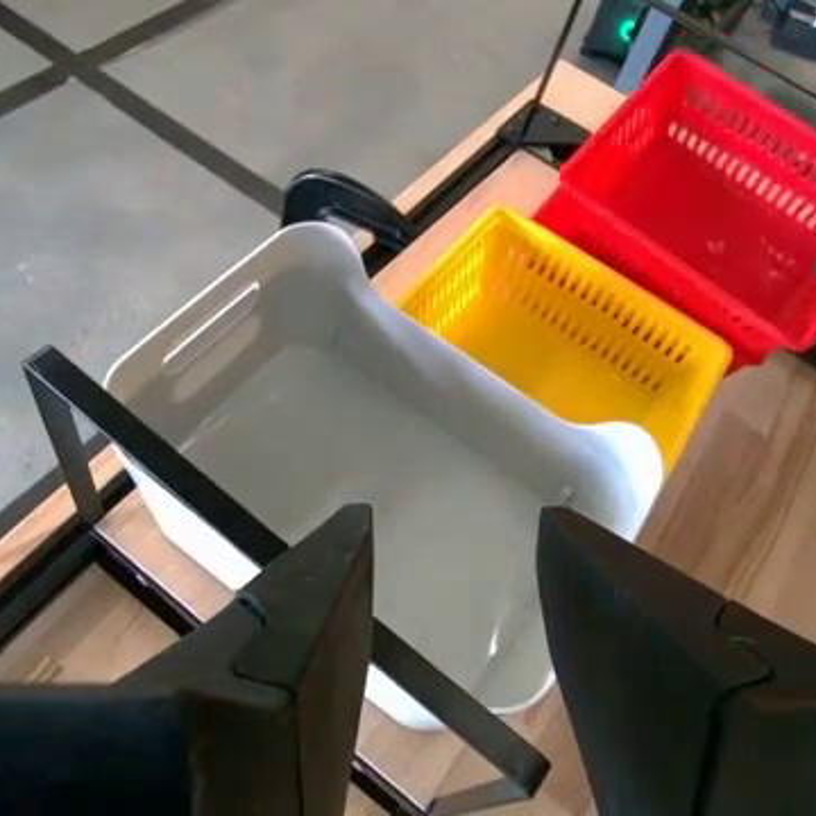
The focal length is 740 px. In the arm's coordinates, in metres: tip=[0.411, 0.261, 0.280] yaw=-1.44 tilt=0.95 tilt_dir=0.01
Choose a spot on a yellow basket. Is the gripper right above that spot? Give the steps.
Yellow basket: pixel (545, 316)
Going straight down, the gripper lands at: (328, 793)
Error right in the picture ≈ 0.119 m
Error up in the picture ≈ 0.266 m
Picture right, in the arm's axes = (cos(yaw), sin(yaw)) = (cos(-1.44), sin(-1.44)) = (0.130, -0.991)
Picture up, in the arm's axes = (-sin(yaw), cos(yaw)) = (0.991, 0.130)
Move = error right × picture right + error up × picture up = 0.119 × (0.130, -0.991) + 0.266 × (0.991, 0.130) = (0.279, -0.083) m
Target = tip + move = (0.411, 0.261) + (0.279, -0.083) = (0.690, 0.178) m
Length of the move = √(0.279² + (-0.083)²) = 0.291 m
Lined up (within 0.02 m)? 0.291 ≥ 0.02, so no
